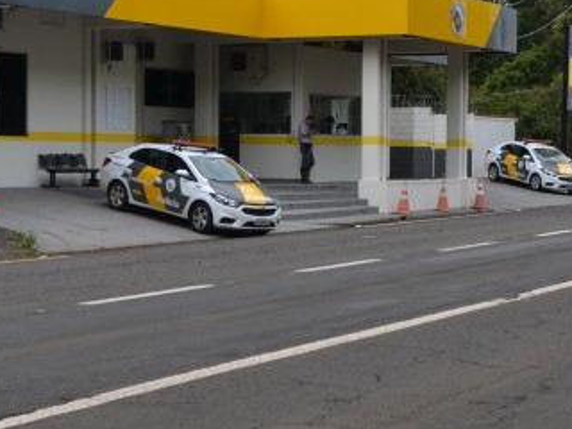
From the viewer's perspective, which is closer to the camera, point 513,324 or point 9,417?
point 9,417

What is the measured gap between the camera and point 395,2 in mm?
28987

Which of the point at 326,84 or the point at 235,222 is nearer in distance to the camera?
the point at 235,222

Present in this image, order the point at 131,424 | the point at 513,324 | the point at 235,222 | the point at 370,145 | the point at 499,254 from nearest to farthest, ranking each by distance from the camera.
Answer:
the point at 131,424 → the point at 513,324 → the point at 499,254 → the point at 235,222 → the point at 370,145

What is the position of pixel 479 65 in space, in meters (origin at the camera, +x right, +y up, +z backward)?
(12.03, 9.26, -75.06)

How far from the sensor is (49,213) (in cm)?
2377

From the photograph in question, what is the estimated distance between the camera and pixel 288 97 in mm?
32961

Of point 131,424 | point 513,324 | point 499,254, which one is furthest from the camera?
point 499,254

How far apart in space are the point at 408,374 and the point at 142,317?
3686 millimetres

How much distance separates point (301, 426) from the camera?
24.5ft

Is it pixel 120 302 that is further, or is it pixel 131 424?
pixel 120 302

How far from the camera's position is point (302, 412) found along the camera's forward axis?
25.8 feet

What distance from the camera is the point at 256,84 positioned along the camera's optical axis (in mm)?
33380

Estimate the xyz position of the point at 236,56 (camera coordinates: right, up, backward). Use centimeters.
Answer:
(-134, 434, -3353)

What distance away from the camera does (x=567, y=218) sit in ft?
96.1

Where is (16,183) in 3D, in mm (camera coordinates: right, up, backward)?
(-5973, 698, -27481)

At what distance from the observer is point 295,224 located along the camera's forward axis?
26.7 metres

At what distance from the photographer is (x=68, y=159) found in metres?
28.1

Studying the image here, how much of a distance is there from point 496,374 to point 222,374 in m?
2.06

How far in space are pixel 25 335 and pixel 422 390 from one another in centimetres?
397

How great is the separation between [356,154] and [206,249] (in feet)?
45.6

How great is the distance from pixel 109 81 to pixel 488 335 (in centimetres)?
2026

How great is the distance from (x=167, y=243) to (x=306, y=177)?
33.2ft
